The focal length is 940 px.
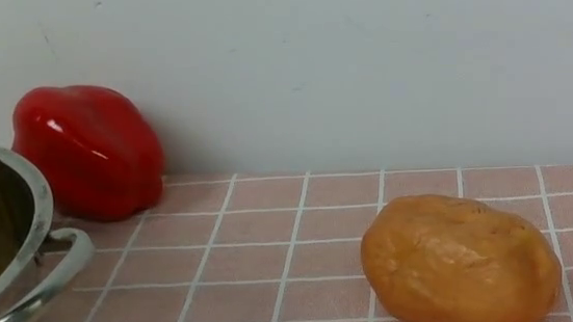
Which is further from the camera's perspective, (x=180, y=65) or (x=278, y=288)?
(x=180, y=65)

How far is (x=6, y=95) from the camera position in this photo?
0.585 m

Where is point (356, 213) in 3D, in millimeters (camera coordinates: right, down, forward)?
(39, 29, 519)

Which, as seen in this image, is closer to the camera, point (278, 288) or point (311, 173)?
point (278, 288)

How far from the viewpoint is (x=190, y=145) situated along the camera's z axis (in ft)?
1.928

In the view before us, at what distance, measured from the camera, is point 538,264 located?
37.5 cm

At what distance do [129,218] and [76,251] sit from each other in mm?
187

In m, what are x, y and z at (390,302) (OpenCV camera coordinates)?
(0.045, 0.062, 0.405)

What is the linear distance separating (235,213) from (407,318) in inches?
6.31

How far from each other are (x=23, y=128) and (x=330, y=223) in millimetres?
176

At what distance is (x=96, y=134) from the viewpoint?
52.1 centimetres

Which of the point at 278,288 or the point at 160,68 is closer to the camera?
the point at 278,288

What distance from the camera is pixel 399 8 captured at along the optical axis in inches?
20.60

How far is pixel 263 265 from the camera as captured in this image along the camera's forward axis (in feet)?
1.581

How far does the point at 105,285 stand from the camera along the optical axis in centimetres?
48.3

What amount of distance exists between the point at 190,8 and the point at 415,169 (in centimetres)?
16.1

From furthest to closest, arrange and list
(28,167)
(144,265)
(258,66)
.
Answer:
(258,66) > (144,265) > (28,167)

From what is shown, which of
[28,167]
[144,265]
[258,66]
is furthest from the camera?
[258,66]

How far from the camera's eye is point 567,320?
40.9 cm

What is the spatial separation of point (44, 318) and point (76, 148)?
0.101 meters

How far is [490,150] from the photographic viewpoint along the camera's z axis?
560mm

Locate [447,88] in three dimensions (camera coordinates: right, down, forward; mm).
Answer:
(93, -42, 543)

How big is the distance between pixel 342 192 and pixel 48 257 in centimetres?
20.5
